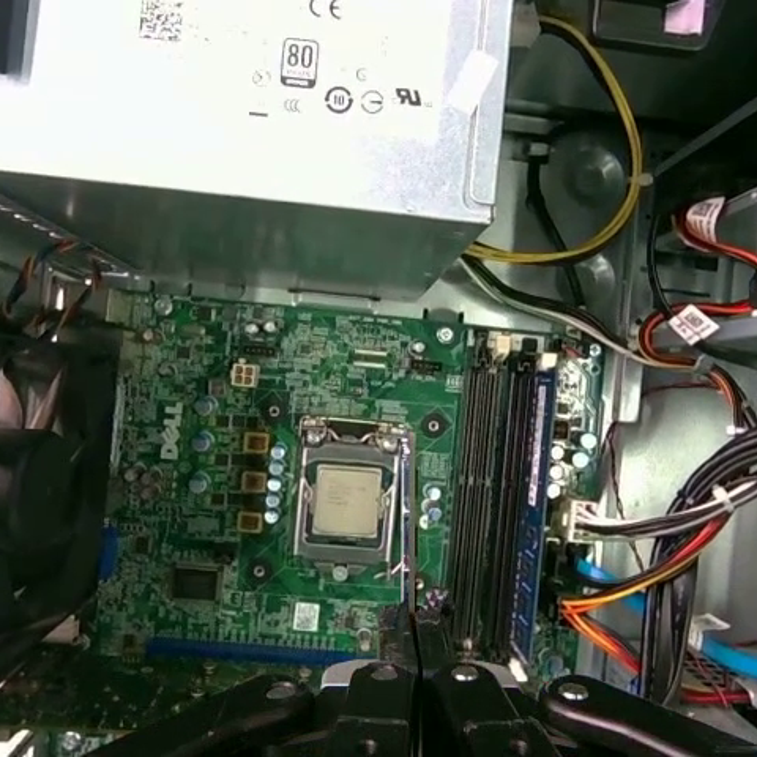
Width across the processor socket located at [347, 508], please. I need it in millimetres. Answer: 47mm
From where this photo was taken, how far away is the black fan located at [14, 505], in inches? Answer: 7.0in
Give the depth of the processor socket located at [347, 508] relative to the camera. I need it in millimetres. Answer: 287mm
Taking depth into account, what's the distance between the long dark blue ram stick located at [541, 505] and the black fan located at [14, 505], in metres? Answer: 0.197m
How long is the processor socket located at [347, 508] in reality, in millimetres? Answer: 68mm
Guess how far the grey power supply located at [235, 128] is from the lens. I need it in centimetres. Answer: 15.1cm
